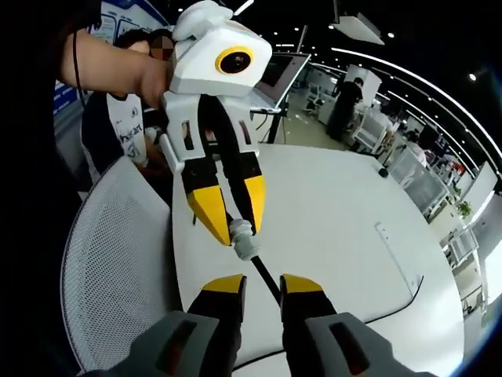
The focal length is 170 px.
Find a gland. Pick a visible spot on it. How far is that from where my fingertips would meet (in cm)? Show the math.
Where the fingertips would meet: at (262, 271), depth ~ 12.5 cm
Gland: at (244, 239), depth ~ 12.3 cm
Ahead = object depth - fingertip depth = 12.3 - 12.5 = -0.2 cm
Right of the fingertips ~ -1.4 cm
Down from the fingertips ~ -2.8 cm
Distance = sqrt(ahead**2 + right**2 + down**2) = sqrt((-0.2)**2 + (-1.4)**2 + (-2.8)**2) = 3.1 cm
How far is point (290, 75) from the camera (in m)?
0.450
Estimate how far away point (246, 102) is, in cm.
14.9
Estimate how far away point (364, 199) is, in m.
0.546
